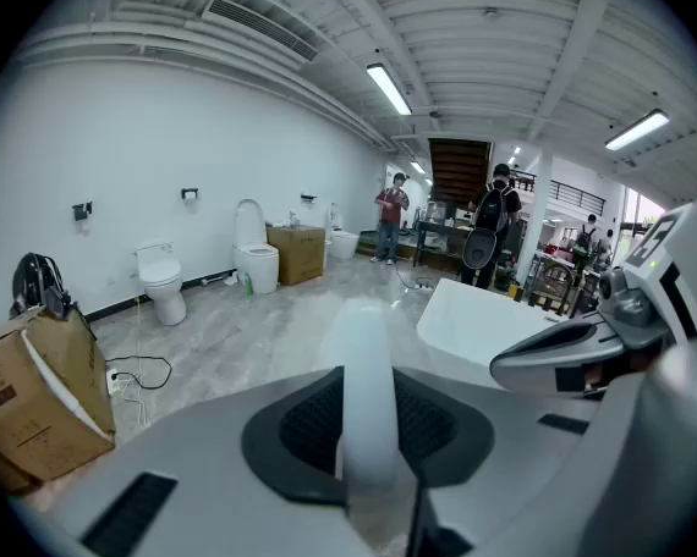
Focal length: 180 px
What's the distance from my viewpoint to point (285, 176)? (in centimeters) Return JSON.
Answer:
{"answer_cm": 235.1}
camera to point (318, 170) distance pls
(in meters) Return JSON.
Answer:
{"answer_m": 2.774}
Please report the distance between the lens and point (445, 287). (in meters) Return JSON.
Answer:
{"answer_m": 1.006}
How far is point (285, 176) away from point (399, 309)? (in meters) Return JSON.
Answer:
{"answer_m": 2.296}
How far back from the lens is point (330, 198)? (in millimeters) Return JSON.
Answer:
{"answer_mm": 3195}
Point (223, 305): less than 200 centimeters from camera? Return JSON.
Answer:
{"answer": true}
